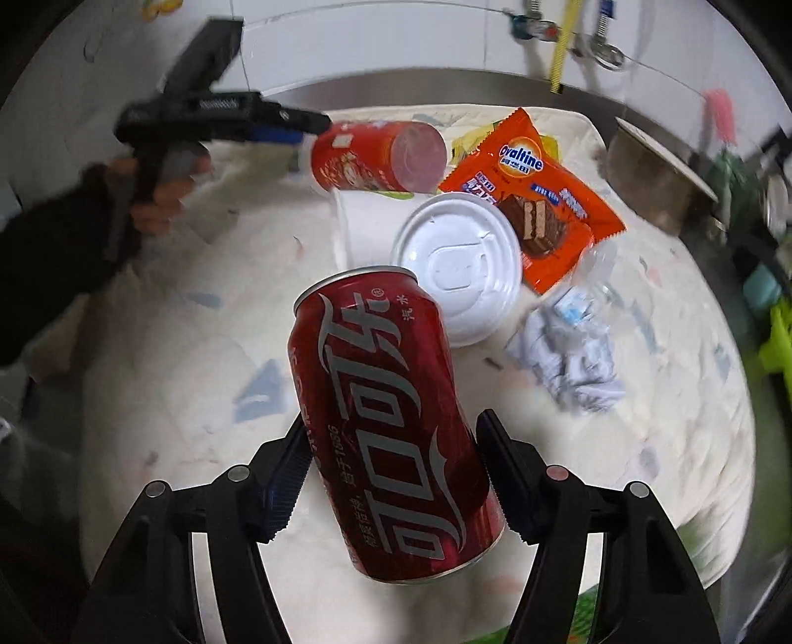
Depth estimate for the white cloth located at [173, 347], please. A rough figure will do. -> 17 cm
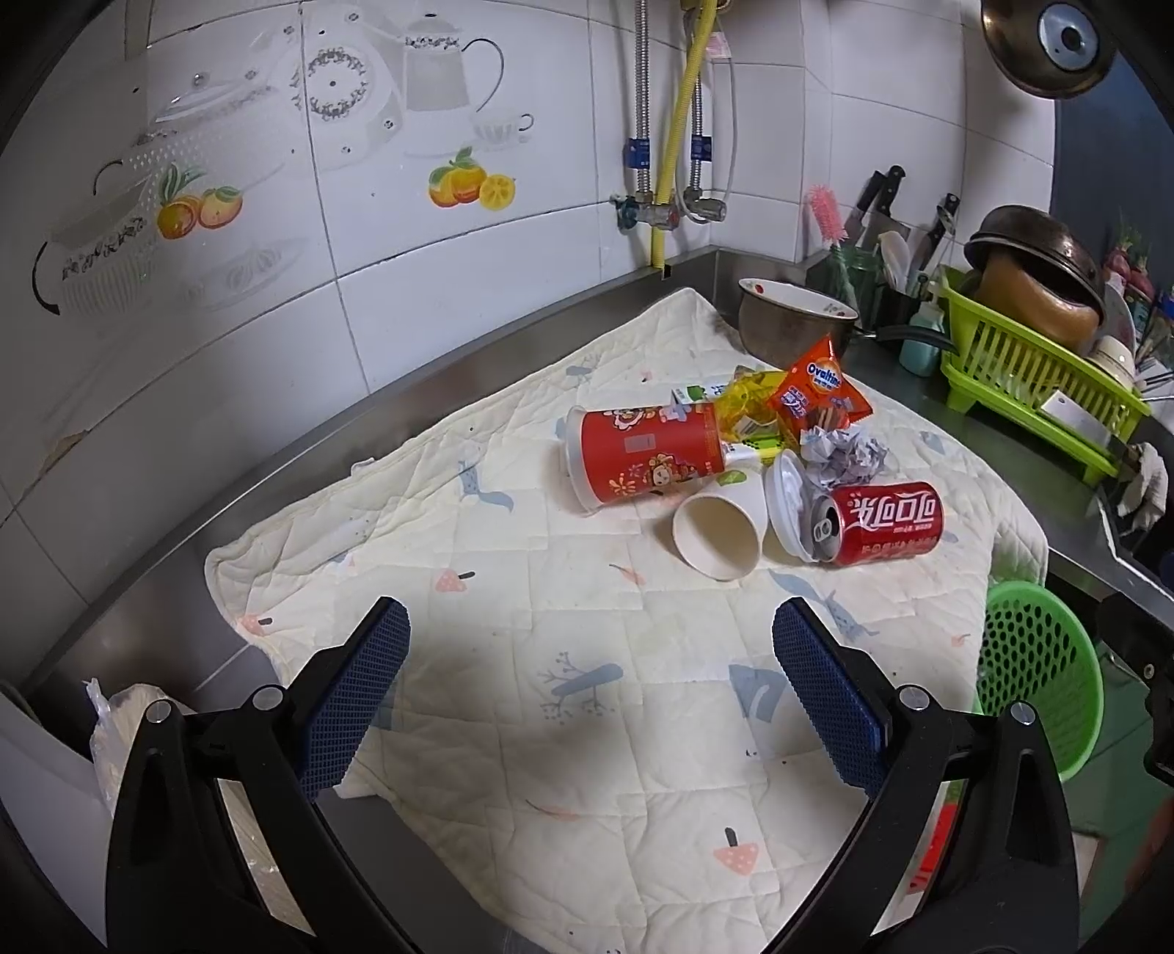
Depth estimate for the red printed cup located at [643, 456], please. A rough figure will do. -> 34 cm
